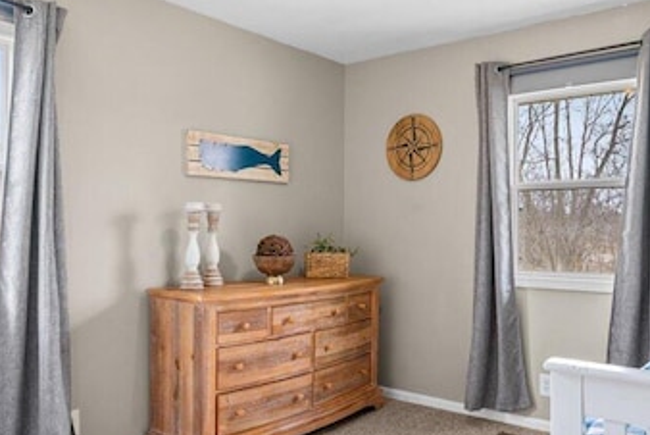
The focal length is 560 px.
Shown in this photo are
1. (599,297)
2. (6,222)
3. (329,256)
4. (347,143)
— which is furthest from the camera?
(347,143)

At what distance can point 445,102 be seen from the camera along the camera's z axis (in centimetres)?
354

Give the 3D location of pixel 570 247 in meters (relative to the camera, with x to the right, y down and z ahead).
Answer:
(1.44, 0.18, 3.09)

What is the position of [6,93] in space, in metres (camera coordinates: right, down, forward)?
(-1.34, -0.53, 2.60)

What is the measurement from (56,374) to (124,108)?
127 centimetres

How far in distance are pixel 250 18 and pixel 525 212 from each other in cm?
199

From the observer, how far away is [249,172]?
136 inches

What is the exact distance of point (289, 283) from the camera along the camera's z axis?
3205 mm

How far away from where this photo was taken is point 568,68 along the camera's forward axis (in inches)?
118

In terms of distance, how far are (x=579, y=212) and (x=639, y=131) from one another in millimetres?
612

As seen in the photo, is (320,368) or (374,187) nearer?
(320,368)

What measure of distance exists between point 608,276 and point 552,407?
1.99 m

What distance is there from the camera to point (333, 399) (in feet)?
10.5

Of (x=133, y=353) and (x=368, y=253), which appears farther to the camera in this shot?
(x=368, y=253)

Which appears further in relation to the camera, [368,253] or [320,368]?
[368,253]

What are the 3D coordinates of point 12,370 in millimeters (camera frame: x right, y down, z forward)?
(-1247, 624, 2434)

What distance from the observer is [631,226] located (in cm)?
260

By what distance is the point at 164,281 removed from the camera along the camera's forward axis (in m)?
3.06

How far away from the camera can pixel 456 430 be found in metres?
3.11

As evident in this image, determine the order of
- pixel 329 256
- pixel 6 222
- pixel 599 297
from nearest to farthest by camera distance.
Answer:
1. pixel 6 222
2. pixel 599 297
3. pixel 329 256

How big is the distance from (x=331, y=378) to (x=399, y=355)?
0.71 m

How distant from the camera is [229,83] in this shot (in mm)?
3383

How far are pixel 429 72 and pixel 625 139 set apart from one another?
1.32 m
